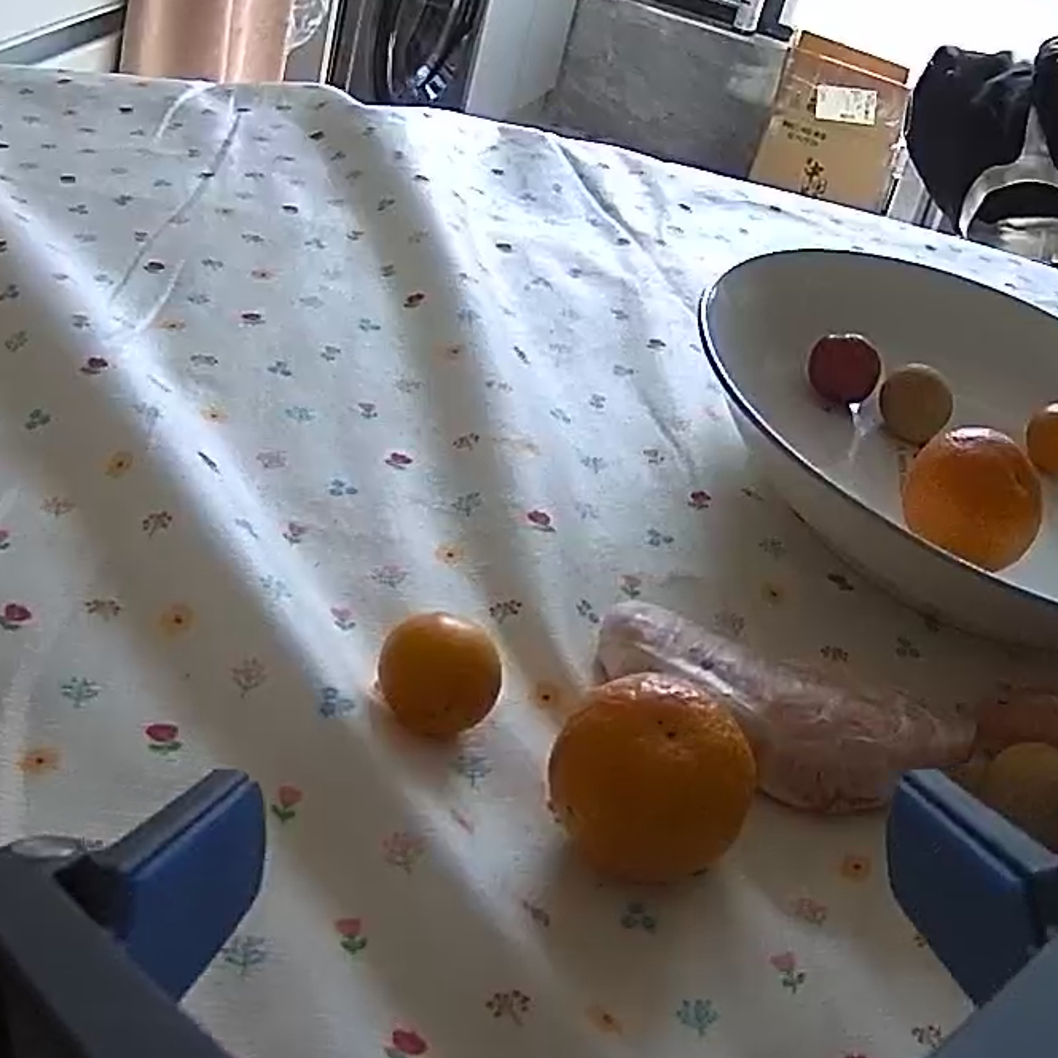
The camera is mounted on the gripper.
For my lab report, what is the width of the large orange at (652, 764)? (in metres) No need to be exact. 0.04 m
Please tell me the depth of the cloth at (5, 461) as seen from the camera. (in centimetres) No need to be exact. 28 cm
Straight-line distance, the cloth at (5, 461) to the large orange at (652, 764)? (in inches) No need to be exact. 7 in
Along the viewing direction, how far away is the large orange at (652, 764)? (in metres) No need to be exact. 0.22 m
